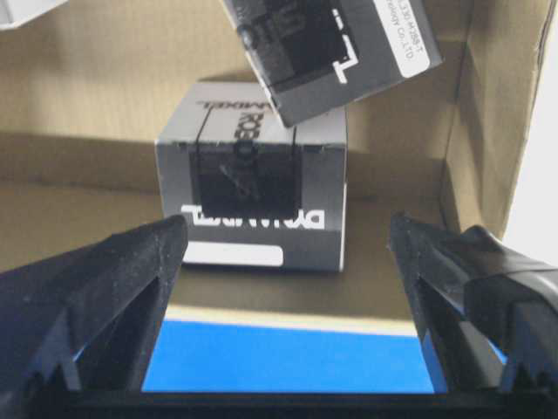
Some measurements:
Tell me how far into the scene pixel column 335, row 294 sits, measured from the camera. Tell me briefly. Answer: Close to 18.6 centimeters.
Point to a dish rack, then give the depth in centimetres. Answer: I can't spot any dish rack.
